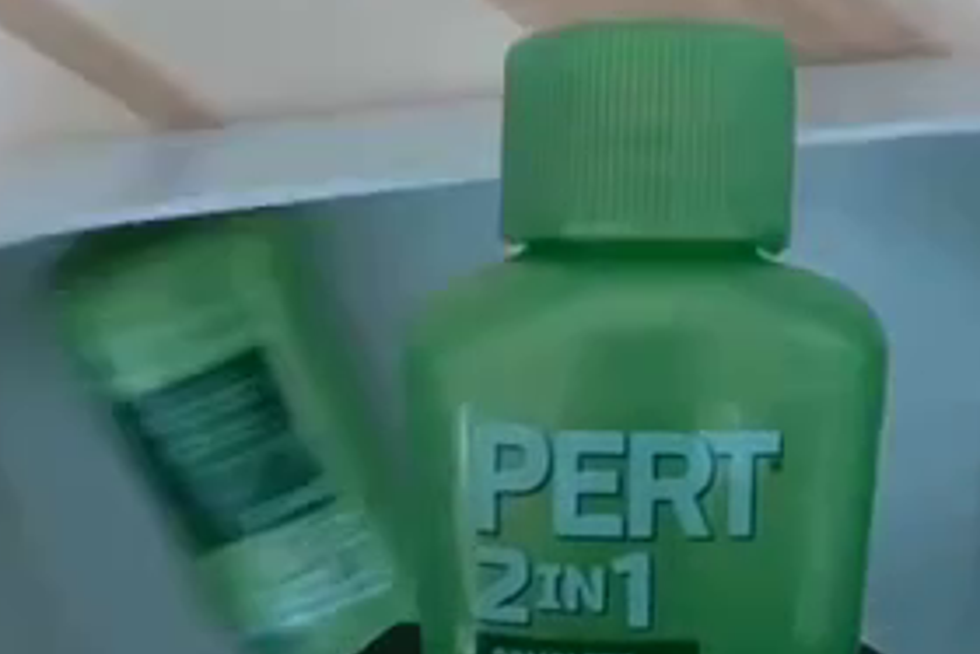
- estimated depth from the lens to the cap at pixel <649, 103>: 0.08 metres
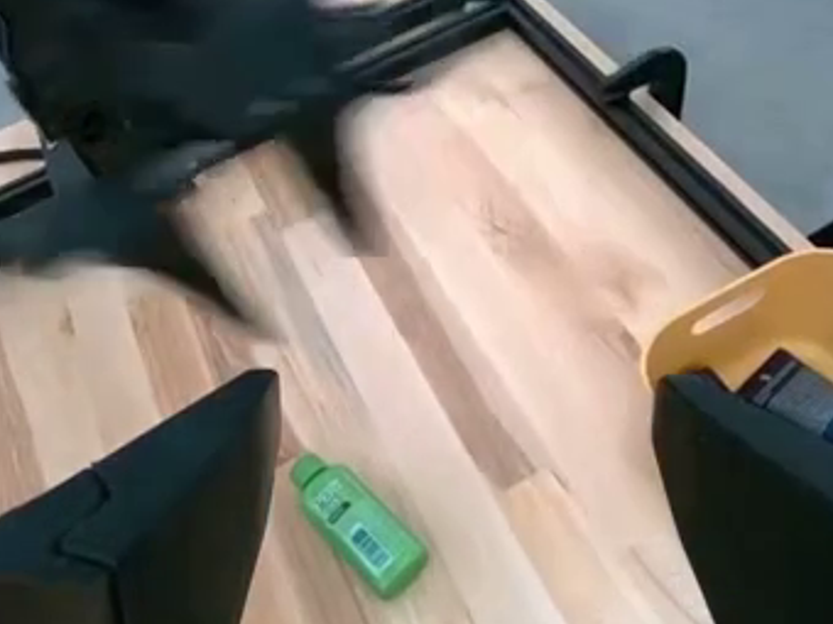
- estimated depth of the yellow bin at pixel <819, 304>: 0.46 metres
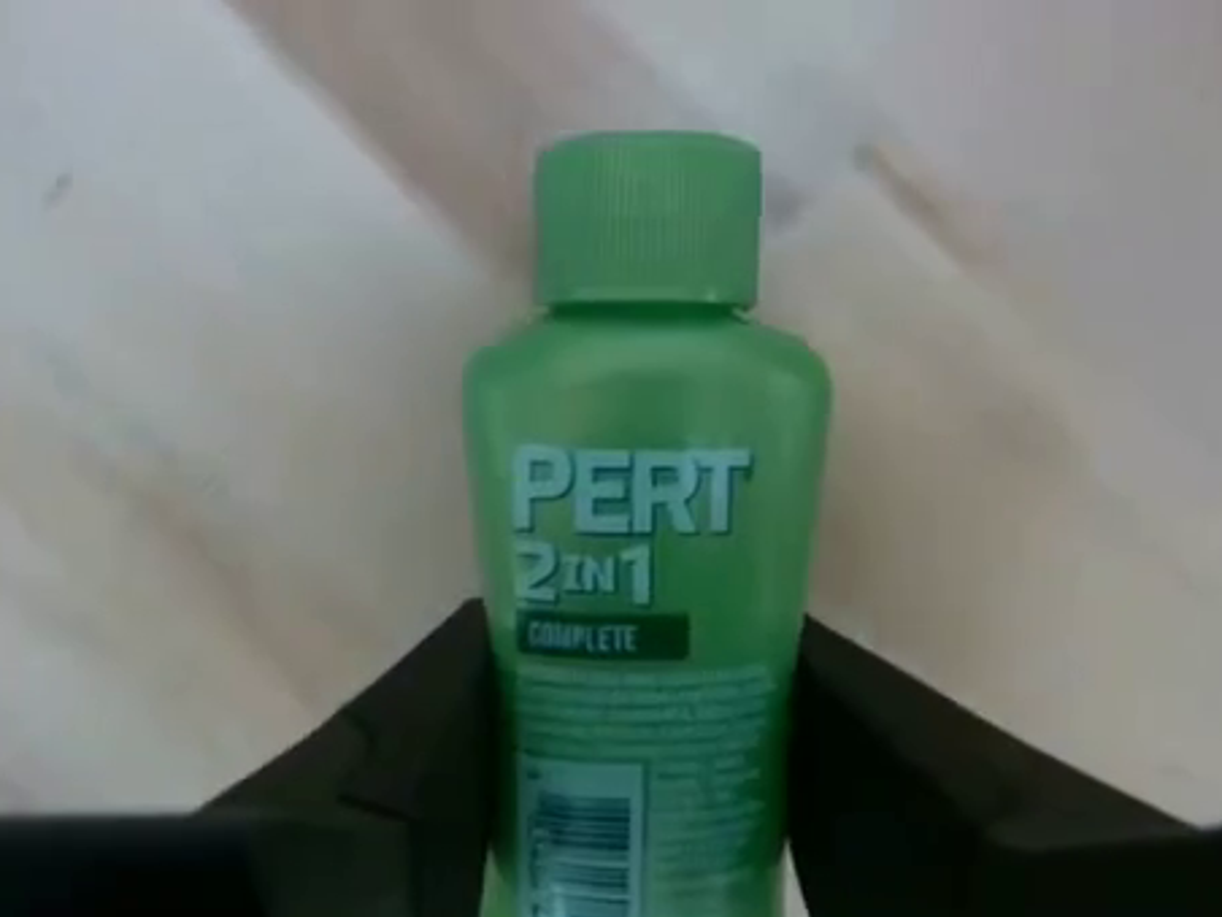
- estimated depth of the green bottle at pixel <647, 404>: 0.08 metres
